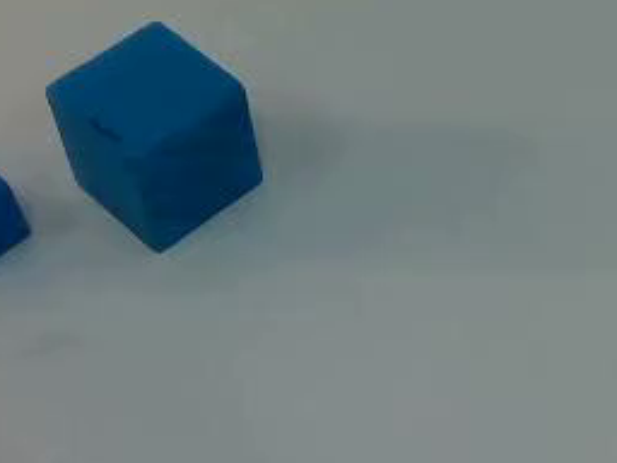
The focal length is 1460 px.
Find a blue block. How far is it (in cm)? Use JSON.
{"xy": [155, 126], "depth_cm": 48.5}
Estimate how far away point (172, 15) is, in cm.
59.7
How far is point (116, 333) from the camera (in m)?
0.49
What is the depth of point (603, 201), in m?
0.52
